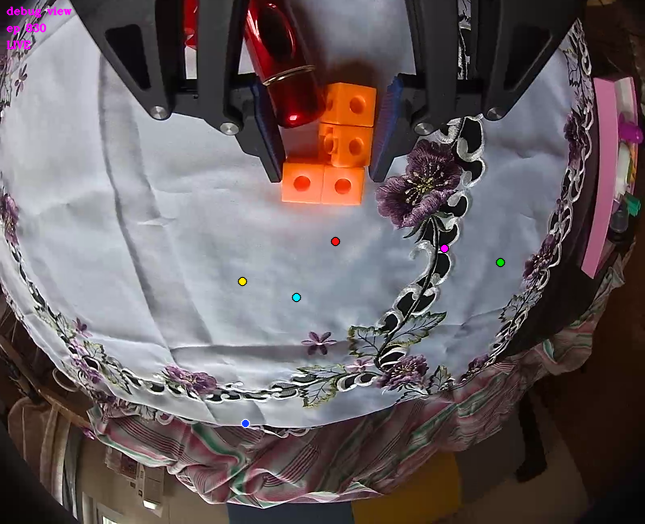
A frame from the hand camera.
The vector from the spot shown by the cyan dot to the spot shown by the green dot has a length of 18.3 centimetres.
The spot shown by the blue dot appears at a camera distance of 25.1 centimetres.
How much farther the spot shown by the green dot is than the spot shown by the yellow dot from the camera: 2.9 centimetres.
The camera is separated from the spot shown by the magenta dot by 17.1 centimetres.
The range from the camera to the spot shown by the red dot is 15.4 centimetres.
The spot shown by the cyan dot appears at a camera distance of 17.1 centimetres.
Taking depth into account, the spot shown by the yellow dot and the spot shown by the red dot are 6.8 centimetres apart.
